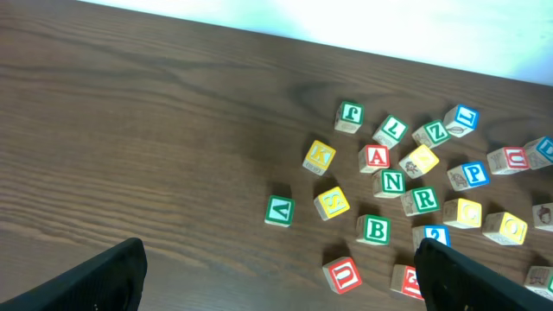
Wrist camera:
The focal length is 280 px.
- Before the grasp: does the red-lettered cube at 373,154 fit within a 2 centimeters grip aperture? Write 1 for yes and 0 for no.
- 0
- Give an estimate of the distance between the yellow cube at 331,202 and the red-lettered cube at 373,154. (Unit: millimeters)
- 86 millimeters
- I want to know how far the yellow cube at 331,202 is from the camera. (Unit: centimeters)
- 33.6 centimeters
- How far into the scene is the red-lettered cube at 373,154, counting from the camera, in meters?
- 0.359 meters
